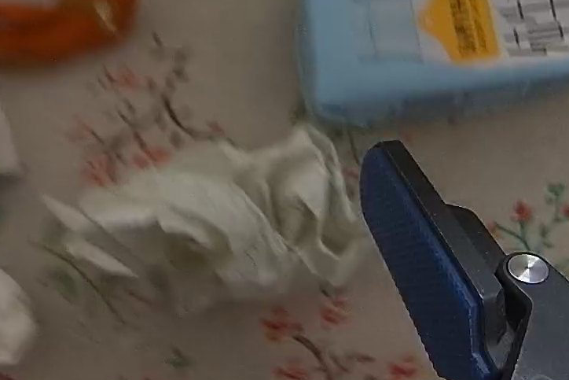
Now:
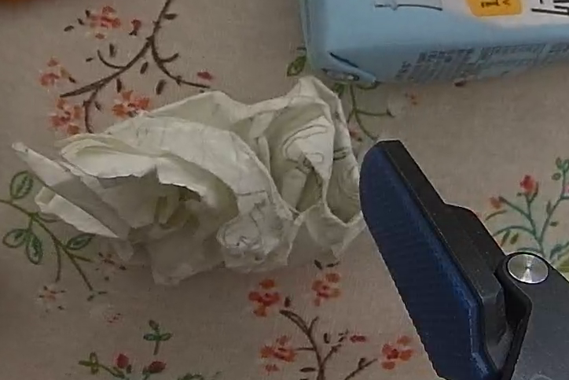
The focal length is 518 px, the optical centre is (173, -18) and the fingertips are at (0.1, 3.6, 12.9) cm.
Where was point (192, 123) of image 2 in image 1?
[193, 174]
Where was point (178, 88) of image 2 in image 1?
[191, 139]
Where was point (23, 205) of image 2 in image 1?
[57, 250]
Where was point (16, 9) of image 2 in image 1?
[43, 75]
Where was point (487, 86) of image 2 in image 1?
[476, 122]
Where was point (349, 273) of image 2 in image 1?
[354, 300]
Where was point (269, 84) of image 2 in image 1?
[272, 132]
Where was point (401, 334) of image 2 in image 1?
[406, 354]
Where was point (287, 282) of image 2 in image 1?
[296, 309]
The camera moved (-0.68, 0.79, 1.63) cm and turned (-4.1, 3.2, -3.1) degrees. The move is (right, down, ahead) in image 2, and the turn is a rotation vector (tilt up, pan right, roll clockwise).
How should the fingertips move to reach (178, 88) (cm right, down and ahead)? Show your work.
Same point in image 1: (191, 139)
Lens distortion: small
Corrected for the turn = (191, 139) rotated by (4.1, -3.2, 3.1) degrees = (155, 99)
Shift in x = 155 - 178 = -23 px
Pixels from centre = 155 - 173 = -18 px
Depth = (focal length * move right - pixels from centre * move ahead) / shift = (518 * (-0.68) - (-18) * 1.63) / (-23) = (-352.24 - (-29.34)) / (-23) = -322.9 / (-23) = 14.0 cm
Right of the camera = (x - centre x) * depth / focal length = (178 - 173) * 14.0 / 518 = 0.1 cm
Down from the camera = (y - centre y) * depth / focal length = (88 - (-18)) * 14.0 / 518 = 2.9 cm
From the fingertips = (right, down, depth) - fingertips = (0.1, 2.9, 14.0) - (0.1, 3.6, 12.9) = (0.0, -0.7, 1.1) cm
Between the fingers? maybe
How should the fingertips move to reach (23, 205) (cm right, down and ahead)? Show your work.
Same point in image 1: (57, 250)
Lens distortion: too large to triangulate
Estimated depth: about 14.2 cm
Right of the camera: about -4.5 cm
Down from the camera: about 6.8 cm
From the fingertips = (right, down, depth) - fingertips = (-4.5, 6.8, 14.2) - (0.1, 3.6, 12.9) = (-4.6, 3.2, 1.3) cm
Between the fingers? no
